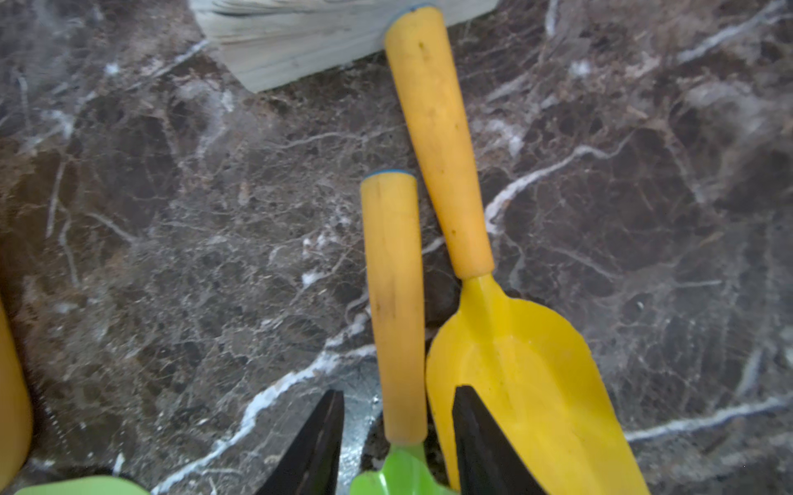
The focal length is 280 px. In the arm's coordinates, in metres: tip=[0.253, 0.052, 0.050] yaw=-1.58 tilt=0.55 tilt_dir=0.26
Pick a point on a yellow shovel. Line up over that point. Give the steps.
Yellow shovel: pixel (508, 347)
Where the gripper would land: (402, 382)
Gap right in the picture: about 0.045 m
Gap up in the picture: about 0.012 m
Picture right, in the arm's axes = (cos(yaw), sin(yaw)) = (cos(-1.58), sin(-1.58)) = (-0.009, -1.000)
Picture up, in the arm's axes = (-sin(yaw), cos(yaw)) = (1.000, -0.009)
Move = gap right * picture right + gap up * picture up = 0.045 * (-0.009, -1.000) + 0.012 * (1.000, -0.009) = (0.012, -0.045) m
New position = tip + move = (0.253, 0.052) + (0.012, -0.045) = (0.265, 0.007) m
Distance to move = sqrt(0.012^2 + (-0.045)^2) = 0.047 m
Lined up before moving (within 0.02 m)? 0.047 >= 0.02, so no
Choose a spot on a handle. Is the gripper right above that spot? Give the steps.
Handle: pixel (416, 38)
Where the gripper would land: (402, 382)
Gap right in the picture: about 0.007 m
Gap up in the picture: about 0.131 m
Picture right, in the arm's axes = (cos(yaw), sin(yaw)) = (cos(-1.58), sin(-1.58)) = (-0.009, -1.000)
Picture up, in the arm's axes = (-sin(yaw), cos(yaw)) = (1.000, -0.009)
Move = gap right * picture right + gap up * picture up = 0.007 * (-0.009, -1.000) + 0.131 * (1.000, -0.009) = (0.131, -0.008) m
New position = tip + move = (0.253, 0.052) + (0.131, -0.008) = (0.384, 0.044) m
Distance to move = sqrt(0.131^2 + (-0.008)^2) = 0.131 m
Lined up (within 0.02 m)? 0.131 >= 0.02, so no
